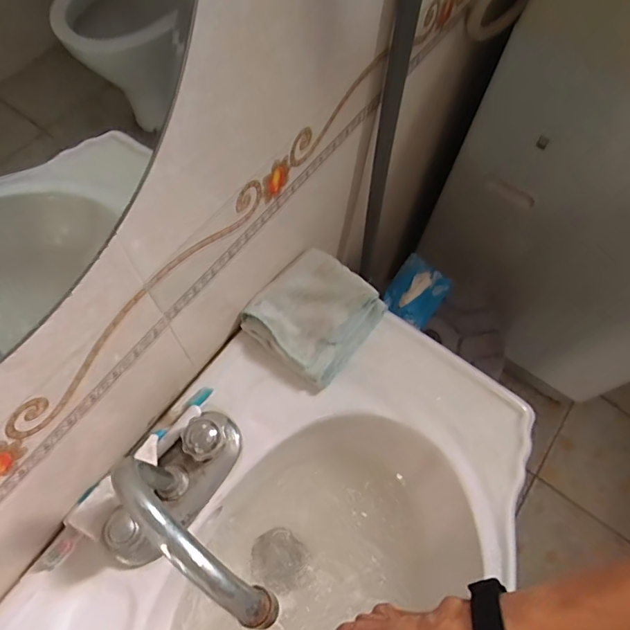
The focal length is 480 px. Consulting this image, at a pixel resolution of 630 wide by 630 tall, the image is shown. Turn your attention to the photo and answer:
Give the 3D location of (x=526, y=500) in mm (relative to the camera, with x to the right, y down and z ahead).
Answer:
(527, 461, 1184)

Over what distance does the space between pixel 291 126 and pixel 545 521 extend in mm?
1171

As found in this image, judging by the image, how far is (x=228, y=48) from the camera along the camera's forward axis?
0.273 metres

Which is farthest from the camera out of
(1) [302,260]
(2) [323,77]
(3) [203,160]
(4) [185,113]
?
(1) [302,260]

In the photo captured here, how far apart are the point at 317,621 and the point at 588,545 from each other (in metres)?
0.934

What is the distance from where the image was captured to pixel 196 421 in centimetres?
45.5

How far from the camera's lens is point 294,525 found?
56.5 cm

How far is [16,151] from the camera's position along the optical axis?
5.457 feet

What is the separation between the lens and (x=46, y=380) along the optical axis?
1.026 feet

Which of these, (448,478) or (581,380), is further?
(581,380)

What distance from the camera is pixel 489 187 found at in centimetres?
85.4

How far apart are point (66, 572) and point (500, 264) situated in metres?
0.887

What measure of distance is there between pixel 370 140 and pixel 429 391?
29.3 centimetres

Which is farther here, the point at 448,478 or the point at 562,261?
the point at 562,261

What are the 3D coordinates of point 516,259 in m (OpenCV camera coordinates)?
(0.406, -0.112, 0.958)

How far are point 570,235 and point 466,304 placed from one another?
25.8cm

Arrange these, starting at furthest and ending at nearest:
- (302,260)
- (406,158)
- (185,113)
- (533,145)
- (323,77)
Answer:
(406,158) > (533,145) > (302,260) > (323,77) > (185,113)

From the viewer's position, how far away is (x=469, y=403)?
0.529 metres

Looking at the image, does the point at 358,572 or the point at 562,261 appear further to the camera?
the point at 562,261

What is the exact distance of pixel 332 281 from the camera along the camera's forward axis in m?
0.550

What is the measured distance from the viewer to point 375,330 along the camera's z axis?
0.556 meters

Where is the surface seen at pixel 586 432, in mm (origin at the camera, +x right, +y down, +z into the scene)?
(734, 317, 1285)

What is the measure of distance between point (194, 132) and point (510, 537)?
0.458 metres
